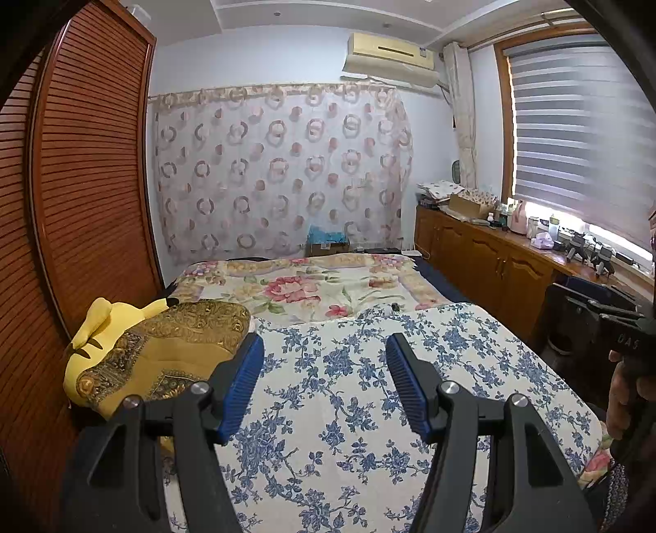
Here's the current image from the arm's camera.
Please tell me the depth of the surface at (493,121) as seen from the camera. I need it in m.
1.463 m.

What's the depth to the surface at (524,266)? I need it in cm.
111.4 cm.

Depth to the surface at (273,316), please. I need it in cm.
98.3 cm.

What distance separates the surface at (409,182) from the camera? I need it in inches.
85.1 in.

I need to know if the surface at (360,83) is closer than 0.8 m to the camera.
No.

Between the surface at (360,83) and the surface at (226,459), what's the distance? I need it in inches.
95.3 in.

